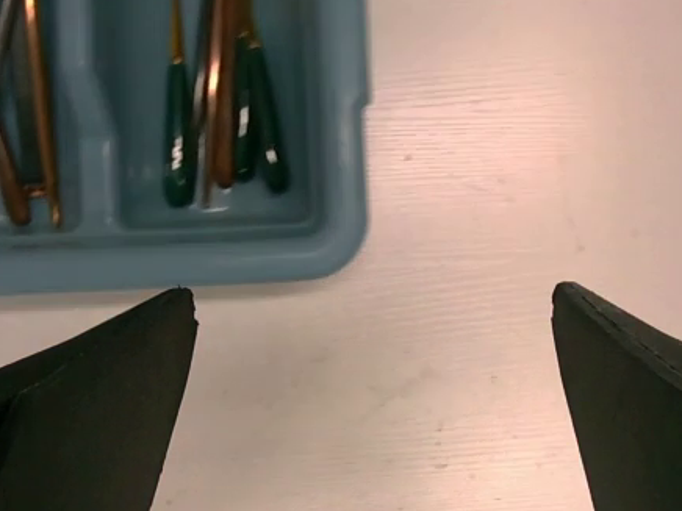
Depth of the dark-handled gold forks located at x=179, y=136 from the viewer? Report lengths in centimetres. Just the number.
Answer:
35.9
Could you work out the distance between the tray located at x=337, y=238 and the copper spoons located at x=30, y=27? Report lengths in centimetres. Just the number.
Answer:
20.7
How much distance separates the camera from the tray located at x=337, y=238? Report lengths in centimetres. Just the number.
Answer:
29.1
